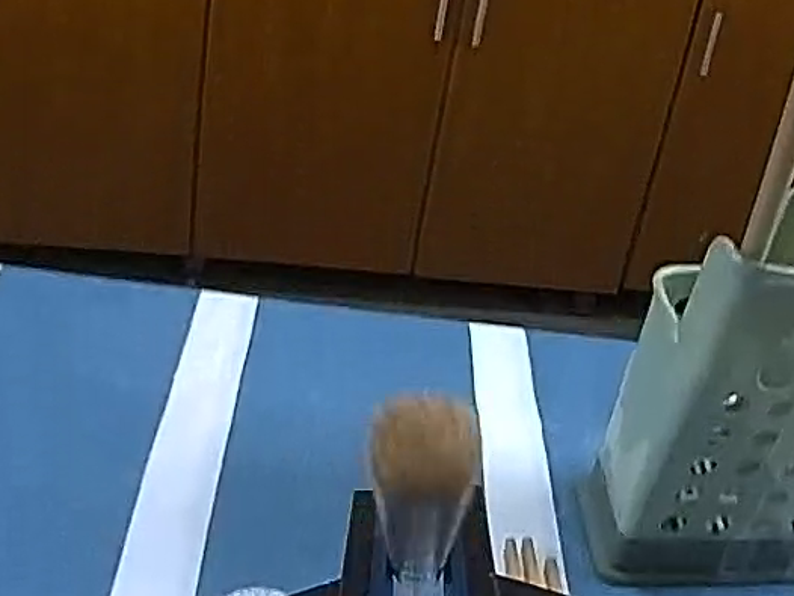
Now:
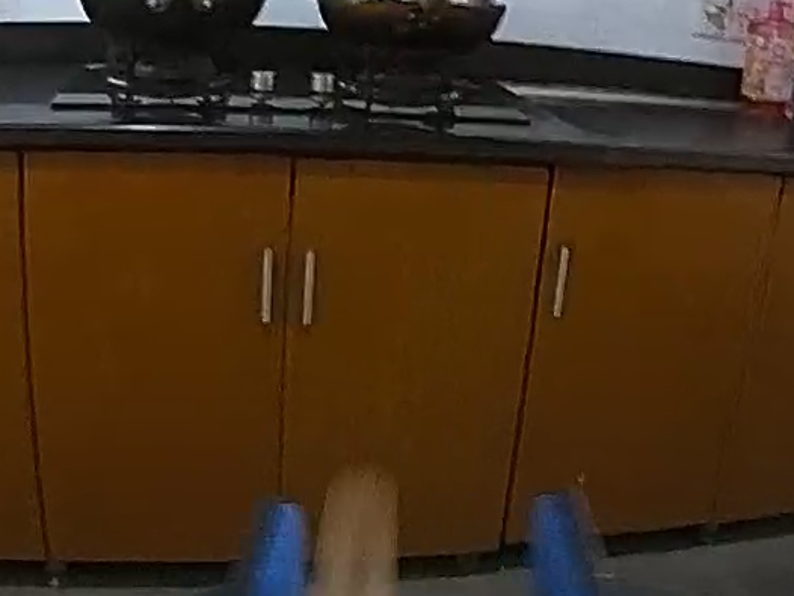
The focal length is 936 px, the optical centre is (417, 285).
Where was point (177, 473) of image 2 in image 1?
[330, 178]
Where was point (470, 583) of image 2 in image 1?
[584, 327]
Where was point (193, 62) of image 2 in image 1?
out of view
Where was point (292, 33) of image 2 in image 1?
out of view
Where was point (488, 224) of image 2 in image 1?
out of view
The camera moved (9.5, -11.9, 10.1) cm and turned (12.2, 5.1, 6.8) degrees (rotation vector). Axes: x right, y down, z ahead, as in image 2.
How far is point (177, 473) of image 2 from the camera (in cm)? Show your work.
In image 1: (330, 178)
Lens distortion: too large to triangulate
Depth by eye ≈ 139.6 cm
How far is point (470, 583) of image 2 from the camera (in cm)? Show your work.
In image 1: (584, 327)
Lens distortion: too large to triangulate
Depth by eye ≈ 157.4 cm
